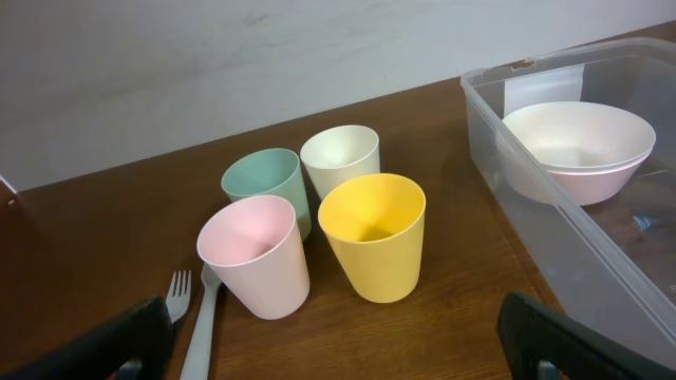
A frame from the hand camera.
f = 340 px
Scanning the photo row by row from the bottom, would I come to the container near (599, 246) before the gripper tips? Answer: No.
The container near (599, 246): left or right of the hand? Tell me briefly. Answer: Right, that's it.
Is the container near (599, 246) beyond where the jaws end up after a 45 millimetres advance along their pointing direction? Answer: Yes
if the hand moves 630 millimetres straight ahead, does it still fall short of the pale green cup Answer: No
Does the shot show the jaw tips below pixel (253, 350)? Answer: No.
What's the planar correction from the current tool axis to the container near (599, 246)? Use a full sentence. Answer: It's 133 millimetres to the right and 30 millimetres down in the gripper's frame.
